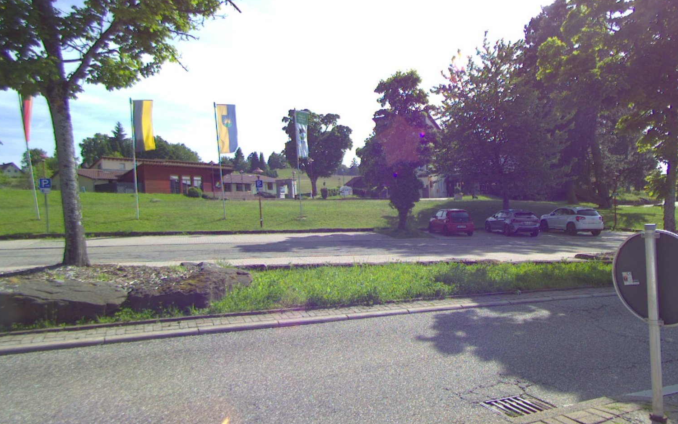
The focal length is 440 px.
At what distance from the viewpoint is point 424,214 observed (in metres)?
31.3

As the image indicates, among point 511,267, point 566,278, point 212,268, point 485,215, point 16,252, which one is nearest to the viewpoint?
point 212,268

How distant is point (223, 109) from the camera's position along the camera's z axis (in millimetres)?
28557

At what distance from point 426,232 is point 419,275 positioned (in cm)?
1645

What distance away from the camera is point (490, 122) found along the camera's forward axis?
2739 centimetres

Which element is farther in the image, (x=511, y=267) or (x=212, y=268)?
(x=511, y=267)

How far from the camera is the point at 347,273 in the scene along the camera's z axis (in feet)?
26.8

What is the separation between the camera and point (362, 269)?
8.99 metres

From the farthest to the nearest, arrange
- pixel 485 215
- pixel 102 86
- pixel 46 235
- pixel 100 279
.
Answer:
pixel 485 215
pixel 46 235
pixel 102 86
pixel 100 279

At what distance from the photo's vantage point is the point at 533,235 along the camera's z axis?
2323 cm

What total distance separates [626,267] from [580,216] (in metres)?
24.5

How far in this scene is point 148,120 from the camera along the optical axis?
2722 cm

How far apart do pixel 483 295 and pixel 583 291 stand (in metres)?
2.17

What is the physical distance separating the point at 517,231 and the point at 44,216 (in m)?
26.8

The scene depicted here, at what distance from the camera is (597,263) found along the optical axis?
10.5 metres

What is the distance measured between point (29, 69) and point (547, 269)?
9.62 metres

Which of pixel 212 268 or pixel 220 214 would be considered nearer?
pixel 212 268

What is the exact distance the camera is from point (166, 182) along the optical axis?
69281 mm

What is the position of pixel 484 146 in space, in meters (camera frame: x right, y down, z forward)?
(10.65, -4.63, 31.94)

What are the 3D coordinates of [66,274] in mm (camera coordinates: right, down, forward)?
(-3836, 849, 6529)

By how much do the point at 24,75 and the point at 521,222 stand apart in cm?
2294

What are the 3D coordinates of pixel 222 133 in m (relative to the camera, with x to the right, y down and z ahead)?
(-7.32, -4.75, 28.64)

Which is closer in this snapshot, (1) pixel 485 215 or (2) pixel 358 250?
(2) pixel 358 250
